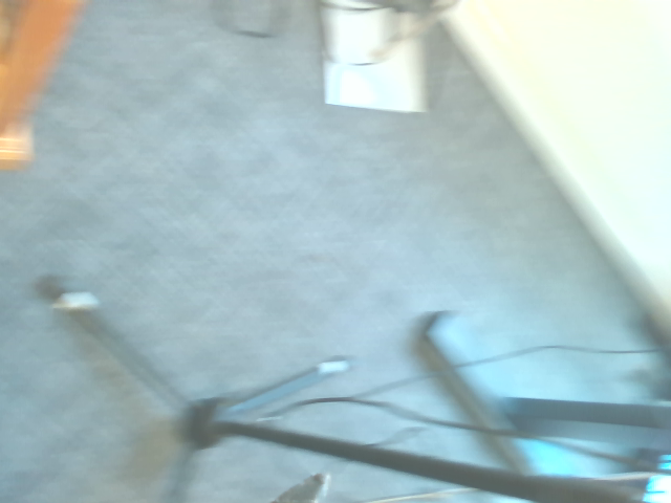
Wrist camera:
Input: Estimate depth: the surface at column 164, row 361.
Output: 40.5 in
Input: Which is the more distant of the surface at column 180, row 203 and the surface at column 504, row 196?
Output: the surface at column 504, row 196
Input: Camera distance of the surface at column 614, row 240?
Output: 66.7 in
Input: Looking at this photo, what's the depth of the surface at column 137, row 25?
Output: 42.2 in
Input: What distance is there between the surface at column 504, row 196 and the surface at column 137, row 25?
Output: 36.0 in
